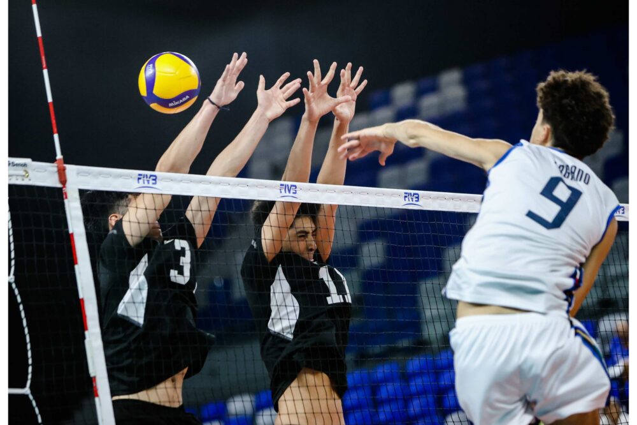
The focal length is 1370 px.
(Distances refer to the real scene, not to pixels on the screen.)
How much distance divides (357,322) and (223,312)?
1.83 meters

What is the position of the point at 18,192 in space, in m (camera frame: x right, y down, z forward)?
(-2.78, -0.19, 12.70)

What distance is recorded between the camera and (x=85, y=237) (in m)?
7.15

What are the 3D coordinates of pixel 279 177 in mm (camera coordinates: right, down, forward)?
(-439, -389, 15367)

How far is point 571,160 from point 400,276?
427 inches

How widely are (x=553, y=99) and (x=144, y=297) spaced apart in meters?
3.03

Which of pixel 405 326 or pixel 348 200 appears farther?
pixel 405 326

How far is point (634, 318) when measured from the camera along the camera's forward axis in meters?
13.1

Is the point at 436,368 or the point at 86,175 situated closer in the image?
the point at 86,175

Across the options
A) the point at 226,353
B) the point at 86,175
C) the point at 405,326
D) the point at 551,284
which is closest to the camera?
the point at 551,284

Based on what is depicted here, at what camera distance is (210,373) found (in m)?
13.9

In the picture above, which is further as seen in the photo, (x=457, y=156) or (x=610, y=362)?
(x=610, y=362)

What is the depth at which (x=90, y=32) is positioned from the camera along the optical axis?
13.2m

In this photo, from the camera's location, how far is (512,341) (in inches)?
204

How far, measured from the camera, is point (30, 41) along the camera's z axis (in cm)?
1241

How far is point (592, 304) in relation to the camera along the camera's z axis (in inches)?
663

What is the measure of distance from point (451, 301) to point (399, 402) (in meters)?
2.00

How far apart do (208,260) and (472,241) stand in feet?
31.6

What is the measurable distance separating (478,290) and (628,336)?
8.13 meters

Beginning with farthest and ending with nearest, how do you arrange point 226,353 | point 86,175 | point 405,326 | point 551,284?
point 405,326
point 226,353
point 86,175
point 551,284

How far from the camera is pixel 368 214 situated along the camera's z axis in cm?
1625

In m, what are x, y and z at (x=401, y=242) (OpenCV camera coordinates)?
(1.02, 0.37, 16.86)

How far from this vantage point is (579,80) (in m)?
5.95
